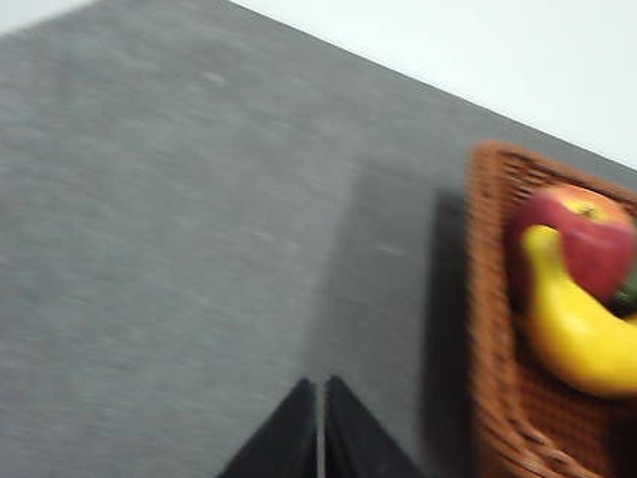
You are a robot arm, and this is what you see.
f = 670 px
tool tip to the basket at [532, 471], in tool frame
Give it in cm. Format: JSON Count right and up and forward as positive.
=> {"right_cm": 6.6, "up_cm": -7.5, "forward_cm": 7.0}
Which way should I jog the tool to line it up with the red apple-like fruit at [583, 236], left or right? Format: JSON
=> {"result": "right"}
